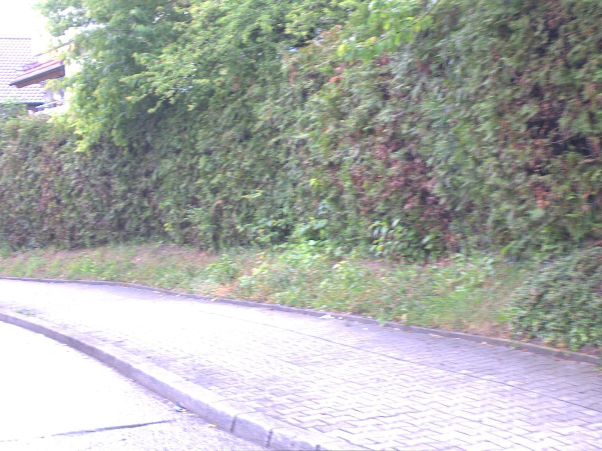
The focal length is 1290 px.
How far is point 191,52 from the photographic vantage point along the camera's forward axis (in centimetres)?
1896

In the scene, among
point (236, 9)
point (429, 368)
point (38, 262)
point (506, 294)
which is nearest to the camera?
point (429, 368)

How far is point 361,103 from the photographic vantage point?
13.5 m

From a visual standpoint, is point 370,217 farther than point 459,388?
Yes

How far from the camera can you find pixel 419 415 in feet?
25.5

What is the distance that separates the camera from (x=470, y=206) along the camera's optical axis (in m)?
11.9

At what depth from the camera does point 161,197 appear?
20.9 metres

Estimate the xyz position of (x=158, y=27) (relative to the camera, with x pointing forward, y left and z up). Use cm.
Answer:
(1913, 211, 291)

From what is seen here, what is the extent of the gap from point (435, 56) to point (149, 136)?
9544 mm

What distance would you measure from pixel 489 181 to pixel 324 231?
175 inches

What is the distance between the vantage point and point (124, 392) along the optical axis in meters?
10.0

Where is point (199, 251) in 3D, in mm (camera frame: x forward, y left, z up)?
(19610, 1546, -397)

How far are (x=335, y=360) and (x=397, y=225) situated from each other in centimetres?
326

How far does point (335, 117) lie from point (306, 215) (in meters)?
2.25

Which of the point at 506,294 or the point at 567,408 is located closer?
the point at 567,408

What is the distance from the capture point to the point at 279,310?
14270 millimetres

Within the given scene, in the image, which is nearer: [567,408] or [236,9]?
[567,408]

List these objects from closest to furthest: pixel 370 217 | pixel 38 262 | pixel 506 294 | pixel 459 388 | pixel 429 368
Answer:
pixel 459 388 < pixel 429 368 < pixel 506 294 < pixel 370 217 < pixel 38 262

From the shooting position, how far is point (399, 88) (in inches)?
508

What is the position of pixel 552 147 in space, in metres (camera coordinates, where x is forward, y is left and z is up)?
(9.70, -1.90, 0.58)

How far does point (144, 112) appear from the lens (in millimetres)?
20229

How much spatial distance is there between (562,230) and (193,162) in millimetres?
10348

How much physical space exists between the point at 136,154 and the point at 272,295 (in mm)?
6992
